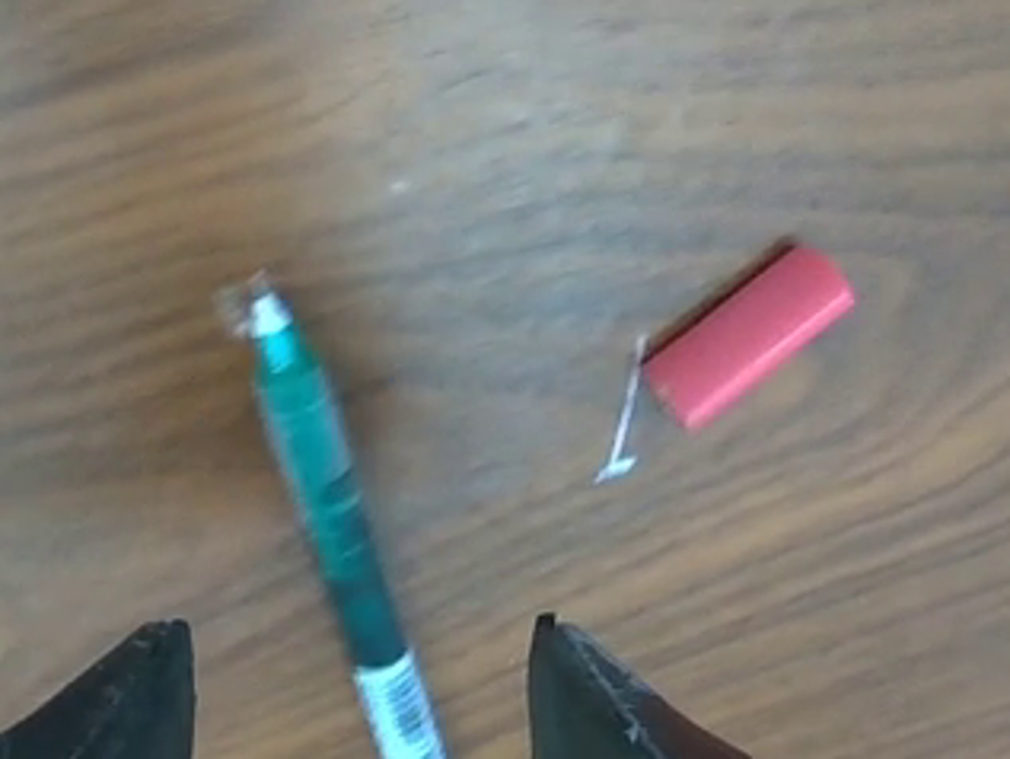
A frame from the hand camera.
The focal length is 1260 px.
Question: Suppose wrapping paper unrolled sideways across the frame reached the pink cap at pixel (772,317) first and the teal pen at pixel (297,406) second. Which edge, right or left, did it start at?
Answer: Right.

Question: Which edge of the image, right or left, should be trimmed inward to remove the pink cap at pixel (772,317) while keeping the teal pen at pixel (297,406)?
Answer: Right.

